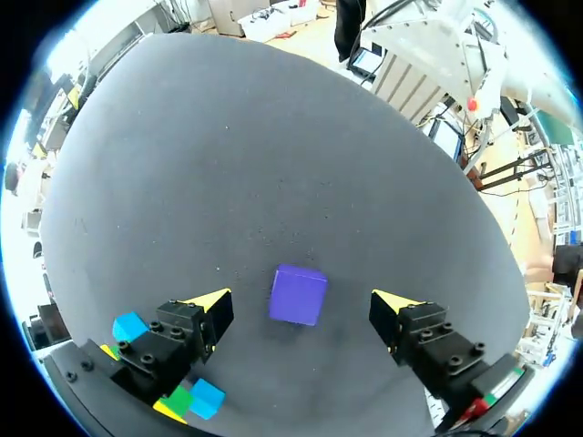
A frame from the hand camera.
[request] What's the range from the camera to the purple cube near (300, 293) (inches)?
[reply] 4.2in
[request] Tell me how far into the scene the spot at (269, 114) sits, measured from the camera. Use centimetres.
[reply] 15.0cm
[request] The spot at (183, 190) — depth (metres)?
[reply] 0.142m
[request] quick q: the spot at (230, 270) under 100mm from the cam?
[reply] no
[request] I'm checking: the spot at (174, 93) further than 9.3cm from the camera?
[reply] yes
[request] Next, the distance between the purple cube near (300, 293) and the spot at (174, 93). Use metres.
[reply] 0.254m
